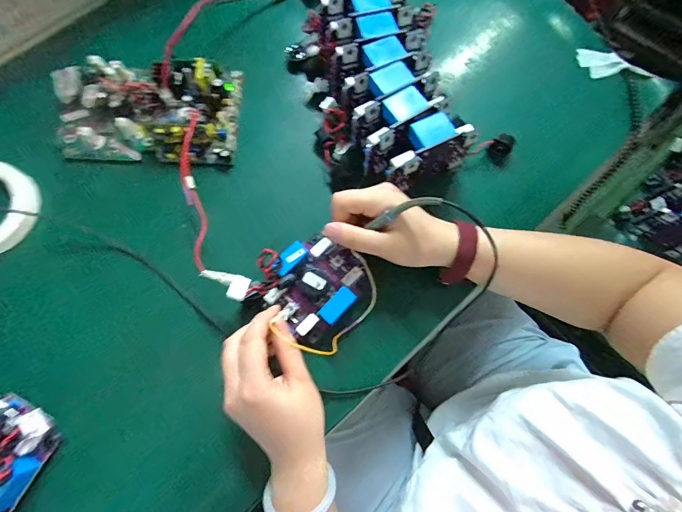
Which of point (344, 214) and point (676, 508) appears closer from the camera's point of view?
point (676, 508)

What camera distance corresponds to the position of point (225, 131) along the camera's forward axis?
1.323 feet

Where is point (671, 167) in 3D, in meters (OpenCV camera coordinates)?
(0.571, -0.152, 0.609)

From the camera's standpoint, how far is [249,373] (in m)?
0.28

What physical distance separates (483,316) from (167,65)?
0.55 metres

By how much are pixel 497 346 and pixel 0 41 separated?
2.451ft

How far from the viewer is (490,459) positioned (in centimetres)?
29.4

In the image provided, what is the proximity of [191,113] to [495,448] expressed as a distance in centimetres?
45.1

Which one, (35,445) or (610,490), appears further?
(35,445)

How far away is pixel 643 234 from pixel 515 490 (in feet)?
1.86

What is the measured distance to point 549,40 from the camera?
48.3 cm

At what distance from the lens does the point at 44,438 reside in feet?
1.06

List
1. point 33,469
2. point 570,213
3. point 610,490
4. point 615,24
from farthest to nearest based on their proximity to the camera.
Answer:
point 615,24, point 570,213, point 33,469, point 610,490

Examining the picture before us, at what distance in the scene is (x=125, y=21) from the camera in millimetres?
457

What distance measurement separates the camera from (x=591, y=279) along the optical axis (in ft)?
1.10

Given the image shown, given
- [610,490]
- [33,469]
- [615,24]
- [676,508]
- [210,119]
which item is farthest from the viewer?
[615,24]

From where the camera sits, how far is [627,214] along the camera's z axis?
0.61 metres

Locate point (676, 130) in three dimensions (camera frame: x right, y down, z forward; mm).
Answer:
(661, -246, 696)

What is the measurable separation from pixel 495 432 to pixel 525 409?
0.108 ft

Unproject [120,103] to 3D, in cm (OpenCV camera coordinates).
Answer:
(-24.4, -16.8, 39.1)

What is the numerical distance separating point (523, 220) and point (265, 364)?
25.00 inches

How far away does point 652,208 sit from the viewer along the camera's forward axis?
0.60 meters
